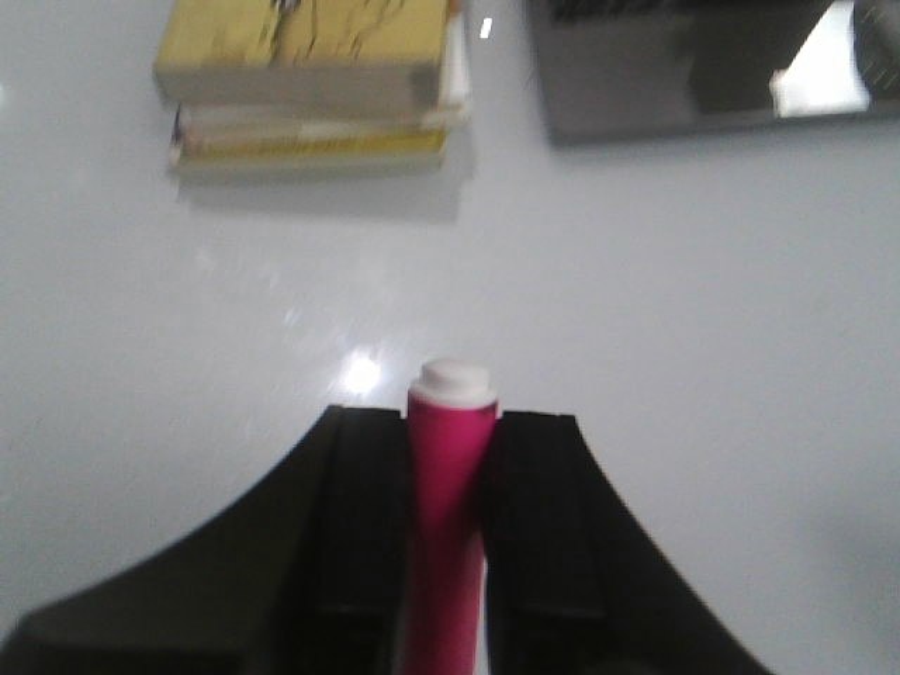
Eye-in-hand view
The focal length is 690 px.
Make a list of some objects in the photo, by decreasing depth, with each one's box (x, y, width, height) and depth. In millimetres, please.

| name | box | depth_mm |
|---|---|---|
| black laptop | [529, 0, 371, 143] | 422 |
| yellow book | [170, 129, 277, 50] | 382 |
| yellow book | [155, 0, 292, 114] | 342 |

